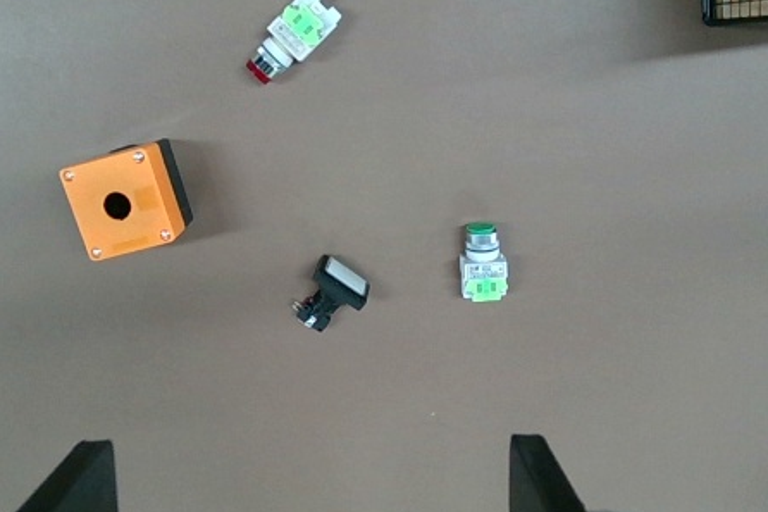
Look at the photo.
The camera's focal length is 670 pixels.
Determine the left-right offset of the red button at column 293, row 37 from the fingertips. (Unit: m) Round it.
left by 0.04 metres
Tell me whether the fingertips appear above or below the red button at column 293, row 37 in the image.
below
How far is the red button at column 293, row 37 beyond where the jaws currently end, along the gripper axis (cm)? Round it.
38 centimetres
